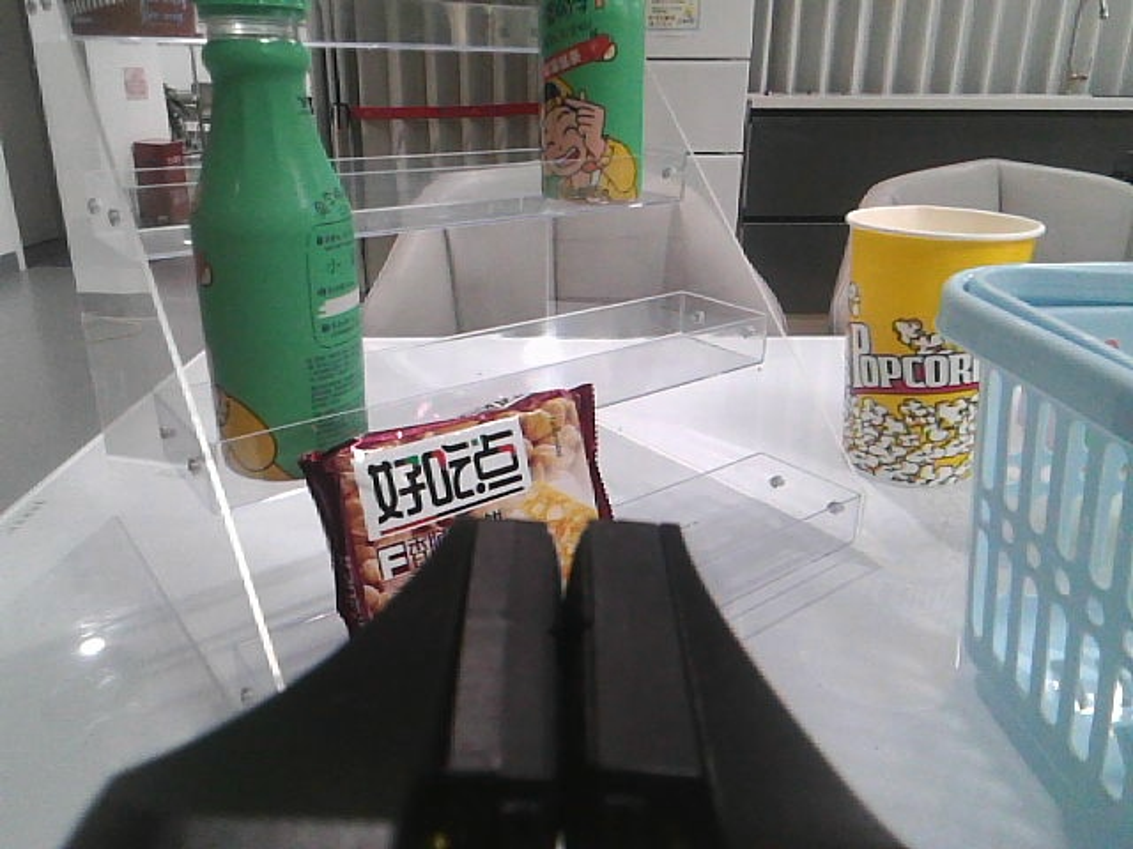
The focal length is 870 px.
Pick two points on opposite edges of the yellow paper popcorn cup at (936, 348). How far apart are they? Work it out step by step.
Real size ~ 19.7 cm
Edge pixels: (928, 483), (946, 208)
Apparent size = sqrt((946 - 928)**2 + (483 - 208)**2) = 276 px
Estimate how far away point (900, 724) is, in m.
0.39
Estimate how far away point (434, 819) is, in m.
0.07
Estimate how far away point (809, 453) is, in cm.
65.9
